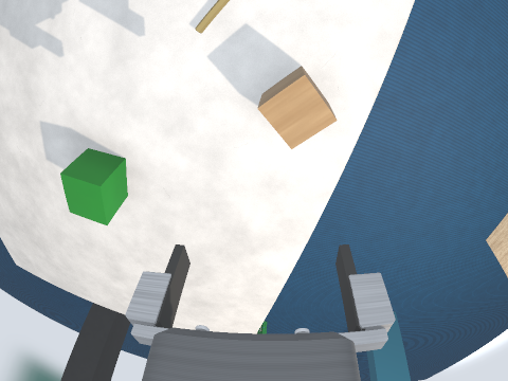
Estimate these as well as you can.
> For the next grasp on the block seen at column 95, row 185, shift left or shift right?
left
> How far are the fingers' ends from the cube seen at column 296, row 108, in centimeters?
10.2
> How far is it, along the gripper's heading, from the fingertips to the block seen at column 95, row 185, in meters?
0.082
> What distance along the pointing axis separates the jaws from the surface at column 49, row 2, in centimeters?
12.9
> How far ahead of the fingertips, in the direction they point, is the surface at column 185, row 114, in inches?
5.1
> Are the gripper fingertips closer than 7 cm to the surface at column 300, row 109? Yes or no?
no
